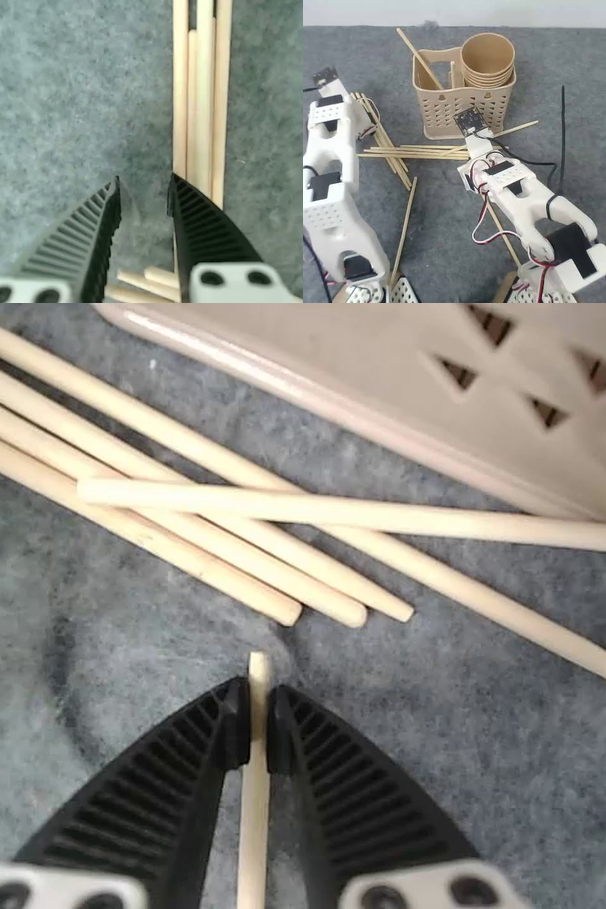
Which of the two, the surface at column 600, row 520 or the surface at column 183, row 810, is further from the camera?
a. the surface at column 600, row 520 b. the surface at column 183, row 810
a.
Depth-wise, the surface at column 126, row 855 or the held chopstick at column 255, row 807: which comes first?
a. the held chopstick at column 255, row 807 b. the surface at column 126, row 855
b.
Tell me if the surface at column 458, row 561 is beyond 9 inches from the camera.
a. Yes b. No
b.
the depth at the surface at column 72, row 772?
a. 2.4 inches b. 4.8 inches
b.
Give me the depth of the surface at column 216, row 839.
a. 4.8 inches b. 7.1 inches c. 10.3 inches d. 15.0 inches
a.
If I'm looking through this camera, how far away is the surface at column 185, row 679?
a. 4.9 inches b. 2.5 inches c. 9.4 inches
a.
